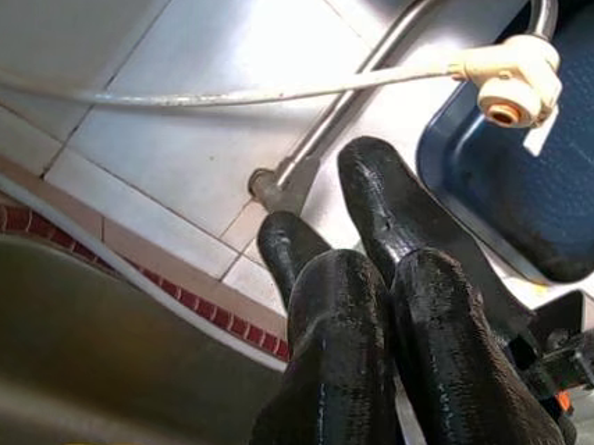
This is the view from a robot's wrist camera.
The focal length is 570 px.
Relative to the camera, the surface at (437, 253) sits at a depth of 8.6 cm.
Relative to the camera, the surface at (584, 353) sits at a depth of 14.6 cm.
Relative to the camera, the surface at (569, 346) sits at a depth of 15.2 cm.
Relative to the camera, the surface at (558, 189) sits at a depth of 58.8 cm.
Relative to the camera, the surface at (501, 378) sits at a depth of 6.2 cm.
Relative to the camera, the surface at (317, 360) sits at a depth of 6.3 cm.
